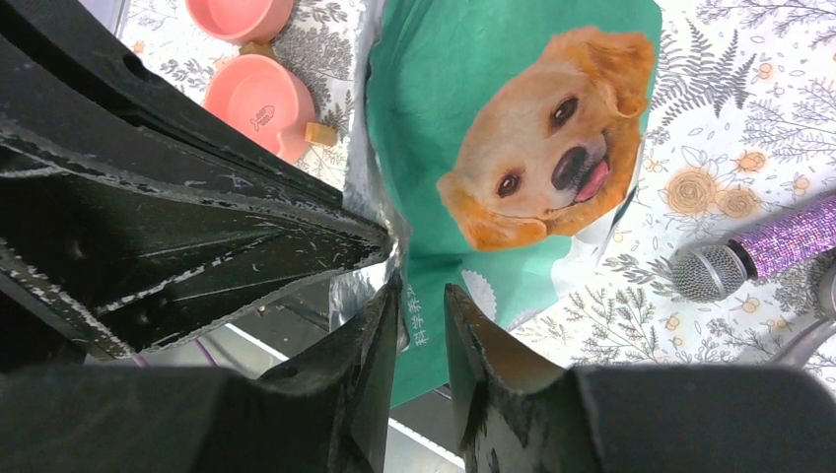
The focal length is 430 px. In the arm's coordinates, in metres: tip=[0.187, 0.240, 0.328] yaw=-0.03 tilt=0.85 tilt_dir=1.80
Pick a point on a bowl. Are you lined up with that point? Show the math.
Bowl: at (259, 99)
Spot straight below the gripper: (510, 239)
Offset right in the picture ~ -0.289 m
Offset up in the picture ~ 0.166 m
Picture right, in the arm's axes = (cos(yaw), sin(yaw)) = (cos(-0.03), sin(-0.03)) = (1.000, -0.030)
Picture up, in the arm's axes = (-sin(yaw), cos(yaw)) = (0.030, 1.000)
Move = offset right * picture right + offset up * picture up = -0.289 * (1.000, -0.030) + 0.166 * (0.030, 1.000) = (-0.284, 0.175) m
Target = tip + move = (0.187, 0.240) + (-0.284, 0.175) = (-0.097, 0.415) m
Length of the move = sqrt((-0.284)**2 + 0.175**2) = 0.334 m
Lined up (within 0.02 m)? 0.334 >= 0.02, so no
